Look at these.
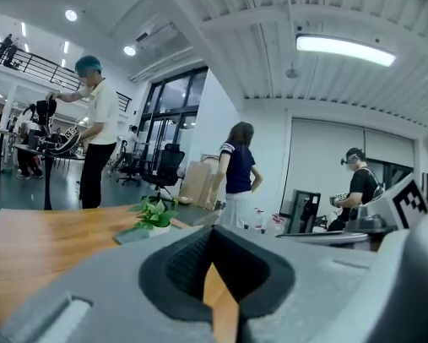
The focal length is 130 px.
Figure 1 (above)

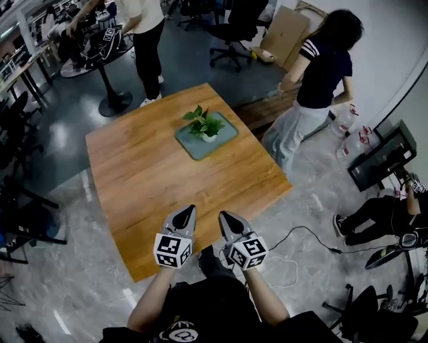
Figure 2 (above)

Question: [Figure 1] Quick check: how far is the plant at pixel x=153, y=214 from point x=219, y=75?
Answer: 2.16 m.

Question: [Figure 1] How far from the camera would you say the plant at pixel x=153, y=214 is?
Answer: 0.51 m.

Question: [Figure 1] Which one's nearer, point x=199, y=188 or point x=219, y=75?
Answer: Point x=219, y=75.

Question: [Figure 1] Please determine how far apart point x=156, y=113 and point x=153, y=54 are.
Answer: 2.59 m.

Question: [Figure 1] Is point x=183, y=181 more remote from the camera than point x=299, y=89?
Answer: Yes.

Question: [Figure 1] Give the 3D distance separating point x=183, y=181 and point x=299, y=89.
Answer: 3.23 m.

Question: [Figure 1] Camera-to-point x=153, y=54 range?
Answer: 3.74 m.

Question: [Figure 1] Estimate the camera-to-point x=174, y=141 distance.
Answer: 4.10 m.

